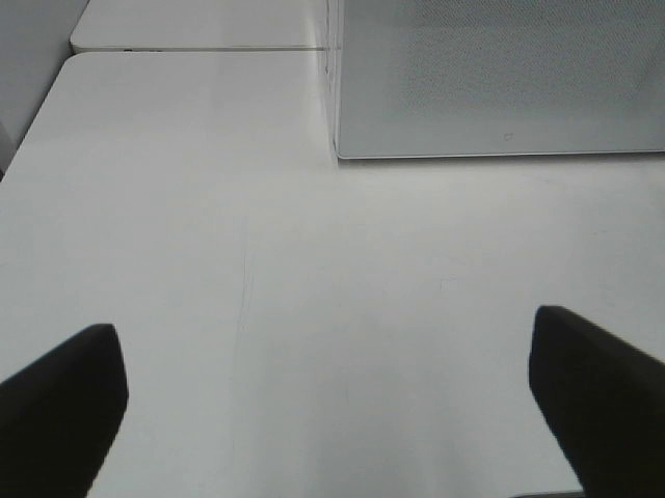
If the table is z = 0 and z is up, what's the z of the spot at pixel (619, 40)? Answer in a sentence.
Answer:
Its height is 5.5 in.
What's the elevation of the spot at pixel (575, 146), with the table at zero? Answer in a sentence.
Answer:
Its height is 0.8 in.
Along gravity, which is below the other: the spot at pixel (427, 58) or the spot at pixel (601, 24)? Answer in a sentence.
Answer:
The spot at pixel (427, 58) is lower.
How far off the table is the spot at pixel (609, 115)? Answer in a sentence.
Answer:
It's 2.3 in up.
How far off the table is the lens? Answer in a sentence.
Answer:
It's 14.7 in up.
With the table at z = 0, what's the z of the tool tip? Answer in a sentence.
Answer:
The drop is 10.3 in.
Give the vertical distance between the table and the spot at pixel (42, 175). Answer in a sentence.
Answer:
It's 0.0 in up.
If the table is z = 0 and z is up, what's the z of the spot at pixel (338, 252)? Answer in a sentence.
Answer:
Its height is 0.0 in.
